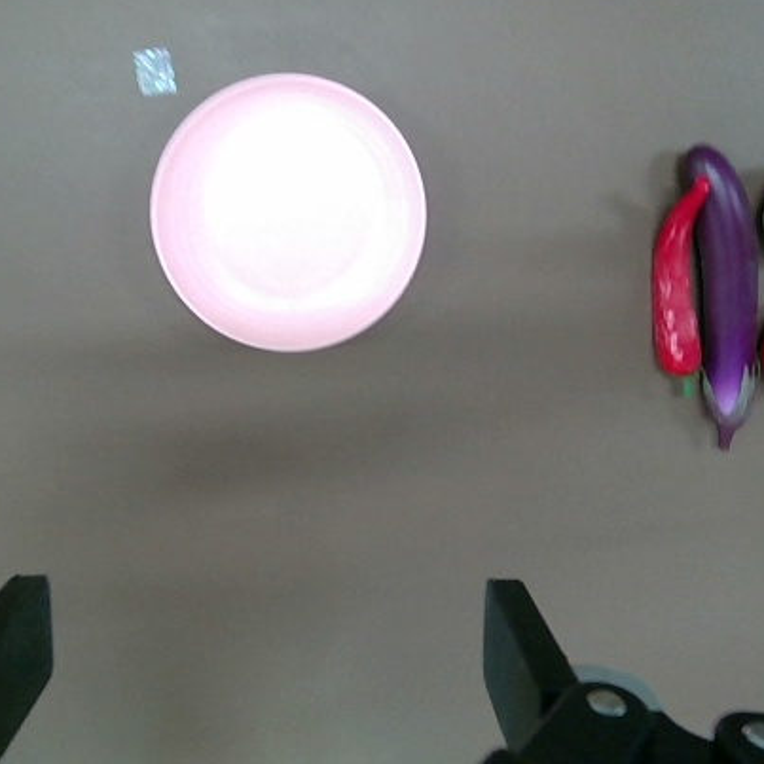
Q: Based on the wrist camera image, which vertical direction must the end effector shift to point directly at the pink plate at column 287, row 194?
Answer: up
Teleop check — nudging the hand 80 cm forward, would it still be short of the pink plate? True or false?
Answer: False.
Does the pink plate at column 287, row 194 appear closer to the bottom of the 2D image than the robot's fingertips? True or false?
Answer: False.
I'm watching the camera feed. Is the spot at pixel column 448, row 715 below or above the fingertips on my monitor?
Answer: Below.
